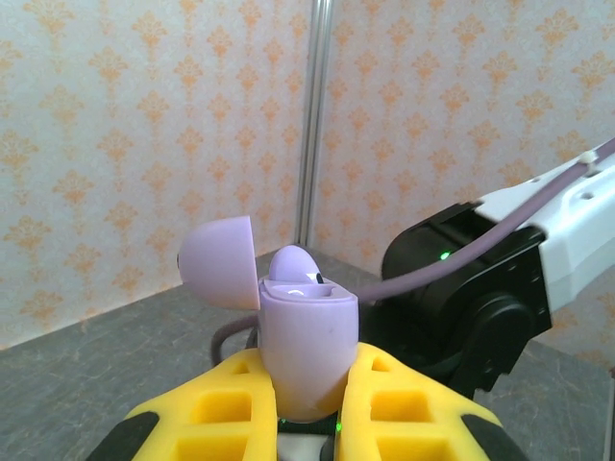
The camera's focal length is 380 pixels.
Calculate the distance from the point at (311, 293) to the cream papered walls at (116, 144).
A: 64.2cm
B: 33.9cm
A
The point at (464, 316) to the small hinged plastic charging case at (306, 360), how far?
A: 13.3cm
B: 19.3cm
A
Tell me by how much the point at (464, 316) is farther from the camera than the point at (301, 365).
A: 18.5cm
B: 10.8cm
B
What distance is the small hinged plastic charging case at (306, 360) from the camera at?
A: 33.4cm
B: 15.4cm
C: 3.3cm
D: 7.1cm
D
